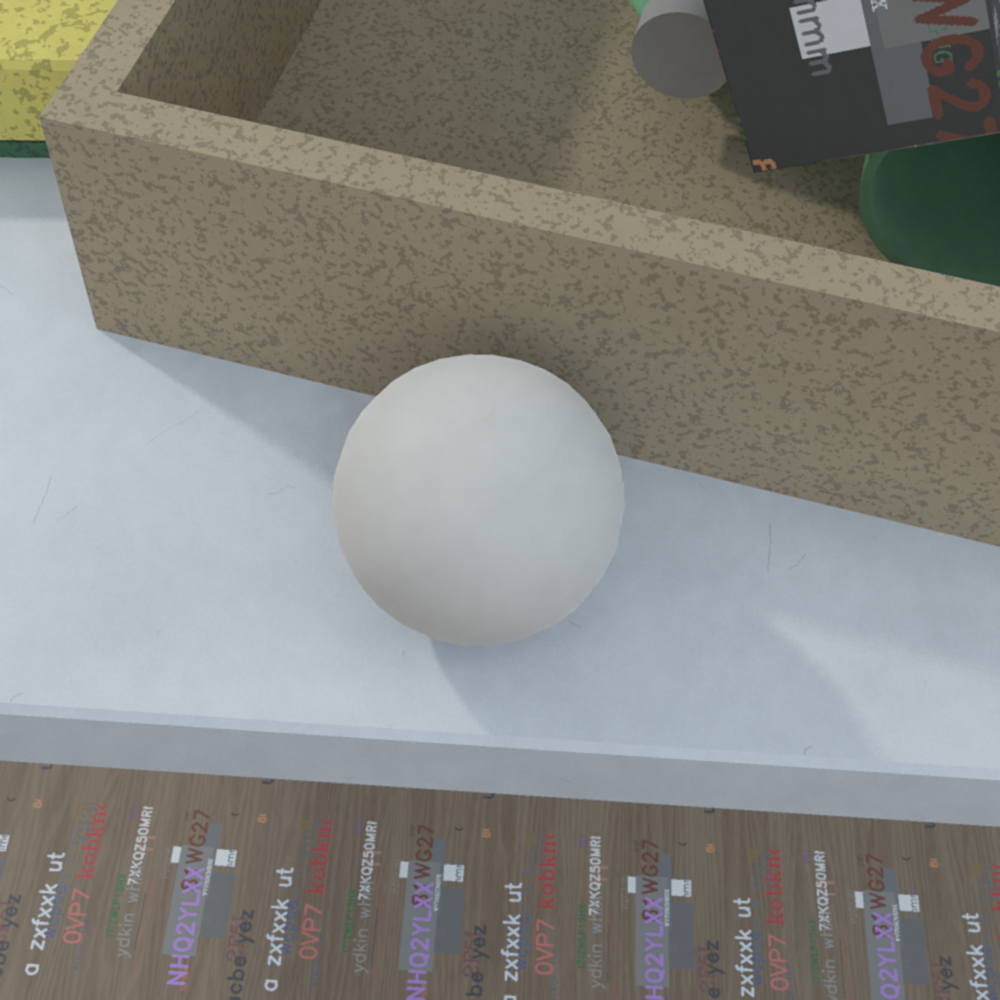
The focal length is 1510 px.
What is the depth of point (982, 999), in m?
1.005
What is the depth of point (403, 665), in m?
0.360
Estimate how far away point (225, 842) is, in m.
1.046
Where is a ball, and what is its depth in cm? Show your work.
Pixel: (478, 499)
Edge pixels: (333, 500), (624, 500)
Size in the image = 624 − 333 = 291 px
True size ≈ 6.5 cm
Depth = focal length × true size ÷ size in the image = 1510 × 6.5 ÷ 291 = 33.7 cm
